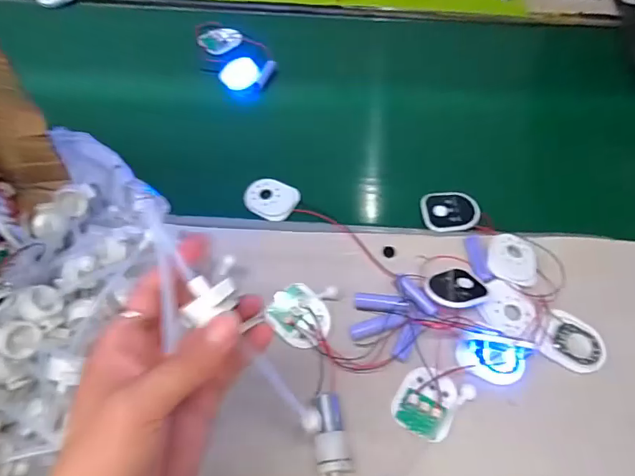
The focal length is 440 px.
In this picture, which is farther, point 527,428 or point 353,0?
point 353,0

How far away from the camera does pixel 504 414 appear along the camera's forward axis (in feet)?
1.246

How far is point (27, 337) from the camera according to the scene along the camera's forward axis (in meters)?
0.336

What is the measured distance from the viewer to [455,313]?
0.400 metres

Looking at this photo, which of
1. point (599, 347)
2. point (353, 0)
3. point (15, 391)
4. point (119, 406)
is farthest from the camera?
point (353, 0)

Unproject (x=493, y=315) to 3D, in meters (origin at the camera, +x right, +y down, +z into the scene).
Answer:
(0.166, 0.073, 0.417)

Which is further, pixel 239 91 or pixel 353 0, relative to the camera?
pixel 353 0

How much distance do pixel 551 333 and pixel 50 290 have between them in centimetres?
43.3

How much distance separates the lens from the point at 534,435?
37.6 cm

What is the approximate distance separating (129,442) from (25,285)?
0.213 m

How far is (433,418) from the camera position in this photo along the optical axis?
364mm

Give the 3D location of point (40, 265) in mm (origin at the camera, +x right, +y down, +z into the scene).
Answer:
(-226, 22, 362)

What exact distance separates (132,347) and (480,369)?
0.961ft

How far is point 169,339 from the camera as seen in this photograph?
23.3 centimetres

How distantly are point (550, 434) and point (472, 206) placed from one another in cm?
23.0

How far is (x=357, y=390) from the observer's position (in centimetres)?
39.9

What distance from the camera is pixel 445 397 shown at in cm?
37.8

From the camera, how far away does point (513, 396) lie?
1.267 feet

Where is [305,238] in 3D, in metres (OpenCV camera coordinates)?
(-0.013, 0.001, 0.451)

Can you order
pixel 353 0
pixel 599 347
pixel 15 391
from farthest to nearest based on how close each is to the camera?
pixel 353 0
pixel 599 347
pixel 15 391

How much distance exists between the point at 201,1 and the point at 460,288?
24.58 inches

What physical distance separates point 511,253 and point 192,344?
1.121 ft
